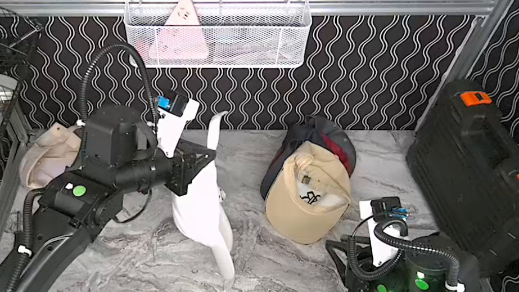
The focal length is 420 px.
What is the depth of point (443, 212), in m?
0.991
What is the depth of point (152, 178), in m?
0.602
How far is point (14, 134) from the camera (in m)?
1.223
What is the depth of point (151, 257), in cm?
98.0
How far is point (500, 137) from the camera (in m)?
0.834
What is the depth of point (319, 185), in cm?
100.5
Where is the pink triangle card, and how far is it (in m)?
(170, 43), 0.893 m
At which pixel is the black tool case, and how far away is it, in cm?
(466, 159), 89.1 cm
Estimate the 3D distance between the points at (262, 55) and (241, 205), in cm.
37.2
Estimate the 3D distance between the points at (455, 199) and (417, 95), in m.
0.361
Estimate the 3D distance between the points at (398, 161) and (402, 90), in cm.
19.6
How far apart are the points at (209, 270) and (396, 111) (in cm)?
72.9
